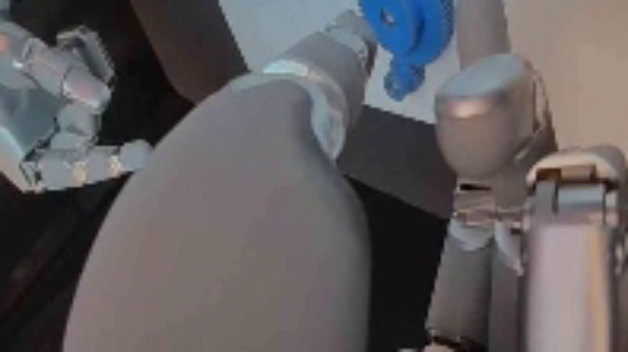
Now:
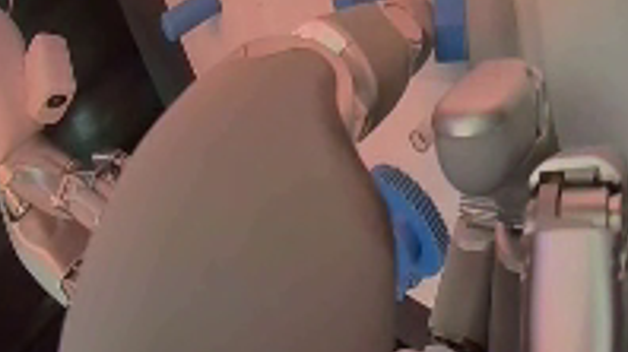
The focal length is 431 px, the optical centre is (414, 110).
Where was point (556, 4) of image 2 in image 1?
out of view
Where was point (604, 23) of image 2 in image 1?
out of view
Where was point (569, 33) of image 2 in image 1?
out of view
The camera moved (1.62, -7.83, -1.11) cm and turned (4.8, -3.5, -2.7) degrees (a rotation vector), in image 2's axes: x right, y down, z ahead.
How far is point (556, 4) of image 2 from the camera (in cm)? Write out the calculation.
Match in image 1: out of view, so can't triangulate
Depth by eye ≈ 12.7 cm
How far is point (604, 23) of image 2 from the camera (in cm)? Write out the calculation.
Match in image 1: out of view, so can't triangulate
Depth by eye ≈ 12.0 cm
